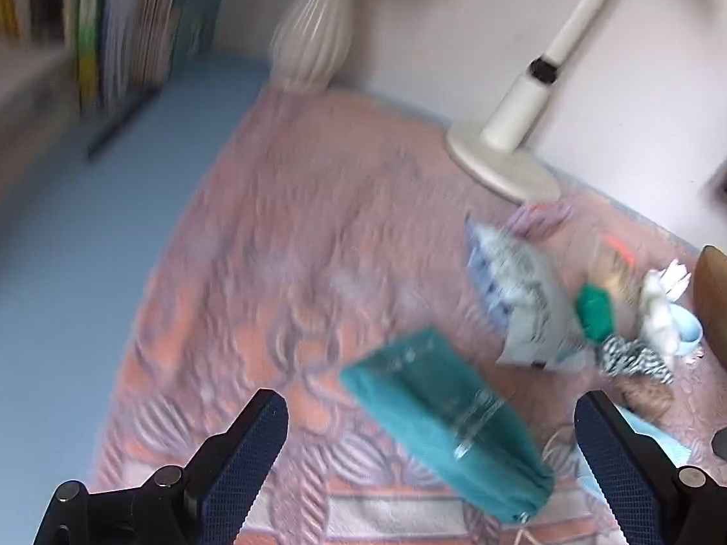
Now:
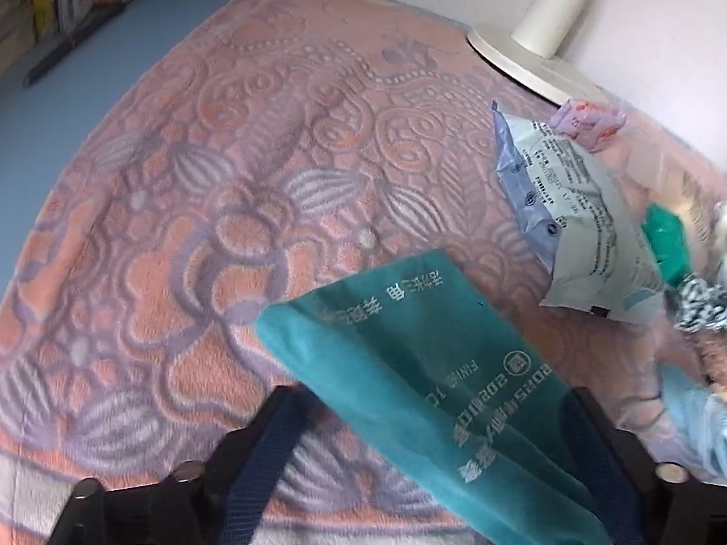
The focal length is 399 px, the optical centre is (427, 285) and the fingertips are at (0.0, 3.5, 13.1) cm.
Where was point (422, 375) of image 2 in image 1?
[429, 403]
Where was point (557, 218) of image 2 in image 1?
[509, 302]
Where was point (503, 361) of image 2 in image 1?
[474, 396]
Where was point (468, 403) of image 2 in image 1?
[456, 419]
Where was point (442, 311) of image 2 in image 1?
[436, 365]
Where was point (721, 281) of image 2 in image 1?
[641, 336]
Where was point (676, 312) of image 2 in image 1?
[600, 362]
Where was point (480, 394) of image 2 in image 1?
[463, 415]
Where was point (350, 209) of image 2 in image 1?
[375, 298]
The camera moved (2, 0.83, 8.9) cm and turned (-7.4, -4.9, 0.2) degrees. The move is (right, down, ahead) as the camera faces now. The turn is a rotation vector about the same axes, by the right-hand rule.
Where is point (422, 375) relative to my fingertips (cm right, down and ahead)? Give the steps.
Match in image 1: (429, 403)
Lens distortion: small
Without the rotation = (429, 403) rotated by (7.4, 4.9, -0.2) degrees = (463, 349)
Shift in x = 463 - 422 = 41 px
Pixels from centre = 463 - 427 = 36 px
Depth = (focal length * move right - pixels from centre * move ahead) / shift = (399 * 2 - 36 * 8.9) / 41 = (798 - 320.4) / 41 = 477.6 / 41 = 11.6 cm
Right of the camera = (x - centre x) * depth / focal length = (422 - 427) * 11.6 / 399 = -0.1 cm
Down from the camera = (y - centre y) * depth / focal length = (375 - 285) * 11.6 / 399 = 2.6 cm
From the fingertips = (right, down, depth) - fingertips = (-0.1, 2.6, 11.6) - (0.0, 3.5, 13.1) = (-0.1, -0.9, -1.5) cm
Between the fingers? maybe
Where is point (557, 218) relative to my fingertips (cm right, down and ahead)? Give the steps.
Match in image 1: (509, 302)
Lens distortion: too large to triangulate
Estimated depth ~ 17.3 cm
Right of the camera ~ 5.9 cm
Down from the camera ~ -3.1 cm
From the fingertips = (right, down, depth) - fingertips = (5.9, -3.1, 17.3) - (0.0, 3.5, 13.1) = (5.9, -6.6, 4.2) cm
Between the fingers? no
